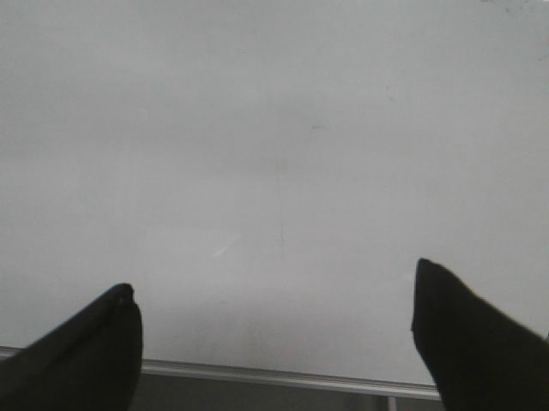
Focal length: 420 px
From where the camera is, is the point at (302, 229) the more distant one compared to the point at (454, 22)? True or false? Answer: True
So how much further back is the point at (104, 231) than the point at (531, 396), then in inches? Answer: It's 11.1 inches farther away.
Quick one: depth of the point at (524, 354) in inches? Answer: 2.9 inches or so.
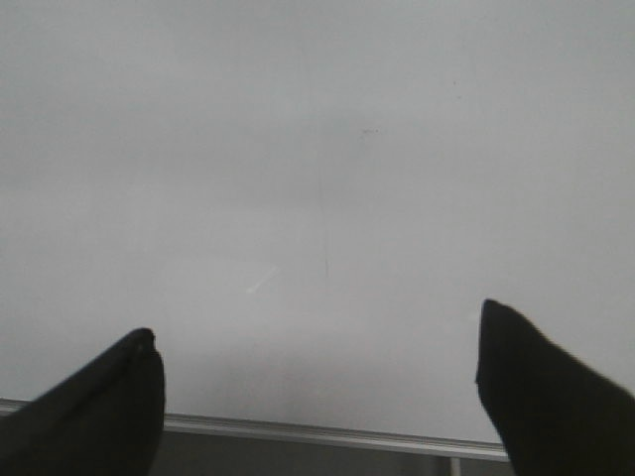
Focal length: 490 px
Quick one: depth of the point at (295, 100) in inches? Answer: 11.1 inches or so.
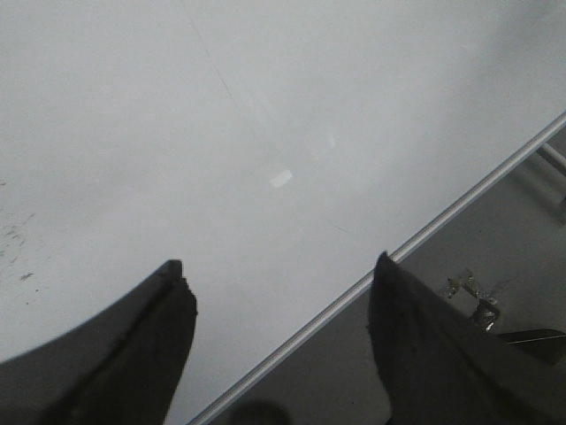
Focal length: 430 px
Quick one: depth of the point at (471, 304) in inches? Answer: 43.5 inches or so.
